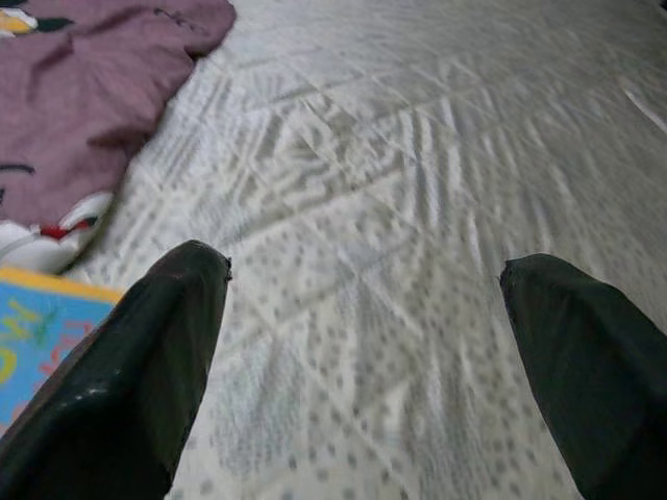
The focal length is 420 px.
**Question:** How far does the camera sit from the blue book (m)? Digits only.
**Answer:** 0.324

